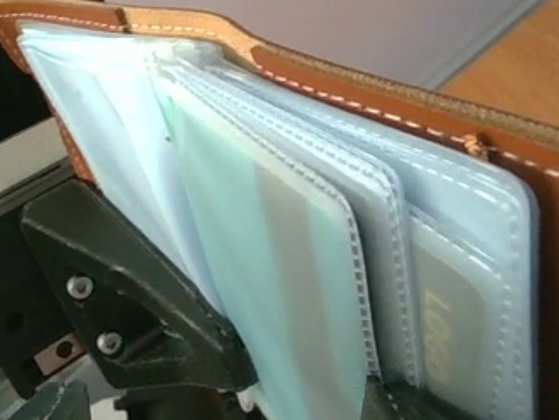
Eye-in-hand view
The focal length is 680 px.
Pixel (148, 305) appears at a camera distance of 16.4 centimetres.
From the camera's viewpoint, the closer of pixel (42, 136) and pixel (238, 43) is pixel (238, 43).
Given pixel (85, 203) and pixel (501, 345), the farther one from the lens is pixel (85, 203).
